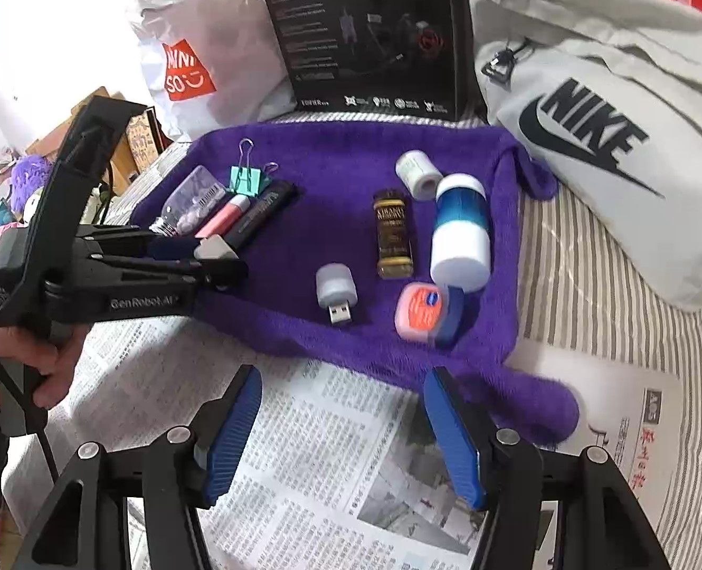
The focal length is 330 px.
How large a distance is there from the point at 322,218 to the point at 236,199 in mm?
87

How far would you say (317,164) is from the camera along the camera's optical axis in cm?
29.8

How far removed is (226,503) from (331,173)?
271 mm

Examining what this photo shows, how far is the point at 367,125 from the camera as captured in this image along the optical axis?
0.273 metres

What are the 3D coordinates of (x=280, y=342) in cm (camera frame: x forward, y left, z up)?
(17.5, 3.9, -3.2)

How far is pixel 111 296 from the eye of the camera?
0.121 m

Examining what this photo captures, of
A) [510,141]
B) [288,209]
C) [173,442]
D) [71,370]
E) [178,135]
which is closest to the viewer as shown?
[173,442]

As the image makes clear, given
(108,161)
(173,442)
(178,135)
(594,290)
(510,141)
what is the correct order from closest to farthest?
1. (173,442)
2. (108,161)
3. (594,290)
4. (510,141)
5. (178,135)

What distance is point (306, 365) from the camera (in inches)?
7.41

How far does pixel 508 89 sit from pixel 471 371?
0.260 meters

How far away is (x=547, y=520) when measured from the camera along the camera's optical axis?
4.25 inches

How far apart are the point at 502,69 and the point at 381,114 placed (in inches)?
6.41

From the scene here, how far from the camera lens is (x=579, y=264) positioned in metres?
0.193

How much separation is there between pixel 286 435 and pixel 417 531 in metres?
0.088

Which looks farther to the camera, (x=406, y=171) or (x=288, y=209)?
(x=288, y=209)

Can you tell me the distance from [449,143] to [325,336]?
0.647ft

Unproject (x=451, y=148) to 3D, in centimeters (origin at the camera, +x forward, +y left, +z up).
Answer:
(24.9, -8.6, 11.6)

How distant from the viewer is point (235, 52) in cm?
29.4

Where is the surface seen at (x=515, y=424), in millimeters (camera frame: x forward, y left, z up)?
(131, -80, -66)

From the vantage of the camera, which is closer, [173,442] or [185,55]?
[173,442]

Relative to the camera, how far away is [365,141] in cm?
28.0

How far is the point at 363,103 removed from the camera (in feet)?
1.149

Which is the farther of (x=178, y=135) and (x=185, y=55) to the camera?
(x=178, y=135)
